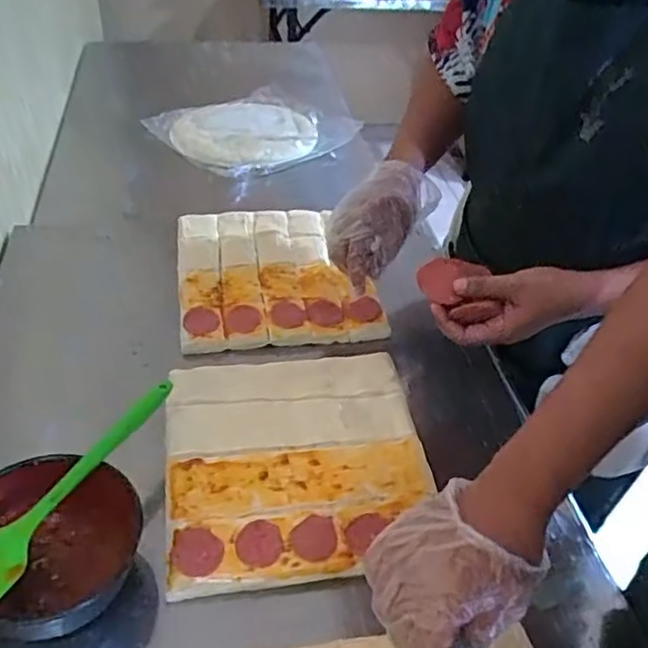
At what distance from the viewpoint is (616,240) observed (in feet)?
1.98

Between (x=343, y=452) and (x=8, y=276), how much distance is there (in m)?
0.43

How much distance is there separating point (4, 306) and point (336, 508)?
442 millimetres

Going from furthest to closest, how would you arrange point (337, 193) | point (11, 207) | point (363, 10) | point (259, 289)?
point (363, 10), point (337, 193), point (11, 207), point (259, 289)

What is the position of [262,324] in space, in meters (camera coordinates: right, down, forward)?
(-0.073, 0.001, 0.752)

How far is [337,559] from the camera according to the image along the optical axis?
541mm

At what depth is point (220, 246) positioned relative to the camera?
2.783 ft

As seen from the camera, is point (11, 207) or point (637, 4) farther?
point (11, 207)

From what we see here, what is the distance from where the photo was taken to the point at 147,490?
0.64m

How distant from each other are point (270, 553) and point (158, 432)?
179mm

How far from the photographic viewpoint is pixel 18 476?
51.9 cm

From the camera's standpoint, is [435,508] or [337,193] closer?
[435,508]

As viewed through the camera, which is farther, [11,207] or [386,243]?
[11,207]

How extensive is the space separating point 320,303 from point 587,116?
363 millimetres

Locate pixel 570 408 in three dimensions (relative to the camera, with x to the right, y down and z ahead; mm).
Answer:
(163, 56, 418)

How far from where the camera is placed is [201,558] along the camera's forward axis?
52.6 cm

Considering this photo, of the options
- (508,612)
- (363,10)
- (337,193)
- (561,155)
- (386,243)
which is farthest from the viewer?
(363,10)

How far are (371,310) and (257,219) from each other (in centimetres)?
23.8

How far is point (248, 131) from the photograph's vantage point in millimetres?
1243

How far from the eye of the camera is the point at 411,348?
96.3 centimetres

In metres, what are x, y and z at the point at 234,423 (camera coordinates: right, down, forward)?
(-0.091, 0.102, 0.644)

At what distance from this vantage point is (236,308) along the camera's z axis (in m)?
0.77

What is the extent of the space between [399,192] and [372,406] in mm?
235
